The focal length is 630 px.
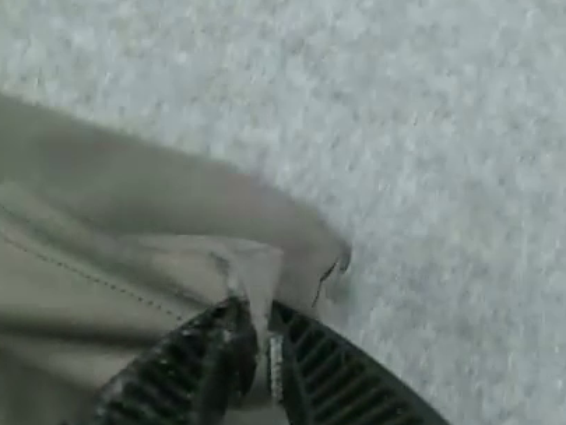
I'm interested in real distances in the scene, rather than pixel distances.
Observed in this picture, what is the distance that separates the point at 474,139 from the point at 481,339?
10.3 centimetres

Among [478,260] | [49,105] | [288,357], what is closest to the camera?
[288,357]

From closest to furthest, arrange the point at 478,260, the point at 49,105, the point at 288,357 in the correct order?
the point at 288,357 < the point at 49,105 < the point at 478,260

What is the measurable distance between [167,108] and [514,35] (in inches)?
7.83

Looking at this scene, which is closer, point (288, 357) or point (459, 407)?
point (288, 357)

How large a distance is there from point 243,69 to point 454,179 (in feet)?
0.39

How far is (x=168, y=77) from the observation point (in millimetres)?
292

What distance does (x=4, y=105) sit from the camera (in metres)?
0.26

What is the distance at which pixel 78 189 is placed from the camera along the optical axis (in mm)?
245

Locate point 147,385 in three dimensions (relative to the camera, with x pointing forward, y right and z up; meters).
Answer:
(0.103, -0.022, -0.028)

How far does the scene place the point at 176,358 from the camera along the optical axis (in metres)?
0.11

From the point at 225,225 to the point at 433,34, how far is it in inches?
6.54

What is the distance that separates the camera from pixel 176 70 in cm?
29.4

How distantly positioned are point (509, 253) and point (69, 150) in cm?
21.3

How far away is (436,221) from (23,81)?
7.79 inches

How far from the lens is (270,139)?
0.976 ft

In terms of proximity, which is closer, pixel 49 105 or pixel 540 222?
pixel 49 105

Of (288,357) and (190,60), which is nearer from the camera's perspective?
(288,357)

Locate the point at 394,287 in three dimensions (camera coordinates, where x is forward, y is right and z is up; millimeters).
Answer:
(295, 53, -35)

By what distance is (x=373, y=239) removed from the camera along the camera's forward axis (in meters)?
0.30

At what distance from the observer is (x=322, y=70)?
0.32 m

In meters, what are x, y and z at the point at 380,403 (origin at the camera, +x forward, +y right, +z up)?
(0.100, 0.016, -0.030)

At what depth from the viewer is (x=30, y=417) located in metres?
0.22
